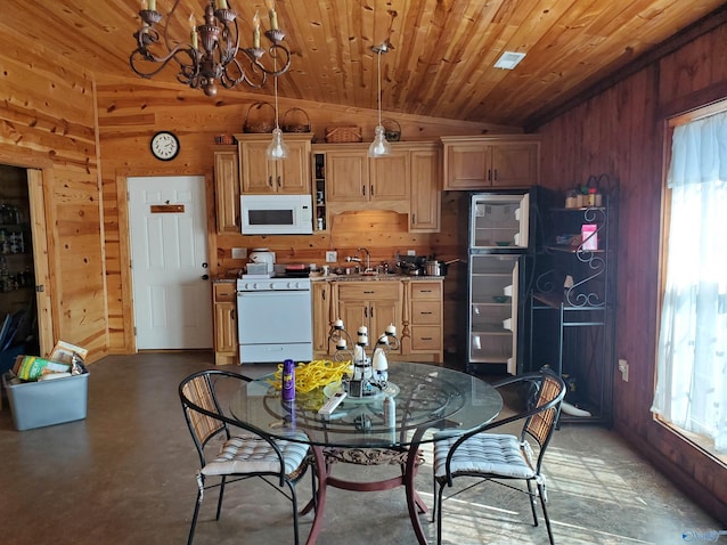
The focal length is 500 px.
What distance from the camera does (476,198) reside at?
4566 mm

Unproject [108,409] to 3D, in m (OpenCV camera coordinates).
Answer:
(-2.05, 1.11, 4.02)

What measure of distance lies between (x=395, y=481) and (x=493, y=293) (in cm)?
297

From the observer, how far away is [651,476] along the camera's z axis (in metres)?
2.84

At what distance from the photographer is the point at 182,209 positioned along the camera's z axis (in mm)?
5598

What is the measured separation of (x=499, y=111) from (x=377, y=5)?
7.74 ft

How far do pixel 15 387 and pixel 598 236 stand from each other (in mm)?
4265

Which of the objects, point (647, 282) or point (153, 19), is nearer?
point (153, 19)

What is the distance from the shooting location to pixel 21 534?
2.42 m

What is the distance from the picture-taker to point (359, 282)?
5043 millimetres

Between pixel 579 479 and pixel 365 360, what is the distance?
4.93ft

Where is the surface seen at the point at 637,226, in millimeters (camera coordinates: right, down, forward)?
(1769, -298, 3215)

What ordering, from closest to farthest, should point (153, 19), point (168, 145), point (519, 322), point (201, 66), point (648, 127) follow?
point (153, 19)
point (201, 66)
point (648, 127)
point (519, 322)
point (168, 145)

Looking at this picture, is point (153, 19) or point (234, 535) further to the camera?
point (234, 535)

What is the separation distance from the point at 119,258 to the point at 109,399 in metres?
1.97

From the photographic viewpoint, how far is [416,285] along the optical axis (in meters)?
5.05

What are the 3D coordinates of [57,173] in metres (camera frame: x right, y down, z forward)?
(-2.92, -0.94, 4.75)

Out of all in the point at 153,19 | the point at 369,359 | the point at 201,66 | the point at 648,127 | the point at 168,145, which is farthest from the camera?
the point at 168,145

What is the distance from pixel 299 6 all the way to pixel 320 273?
3.02m

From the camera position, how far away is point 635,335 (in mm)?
3260

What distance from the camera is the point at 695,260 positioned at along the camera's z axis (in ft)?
8.82

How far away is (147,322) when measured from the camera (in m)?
5.73

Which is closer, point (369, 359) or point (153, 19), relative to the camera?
point (153, 19)
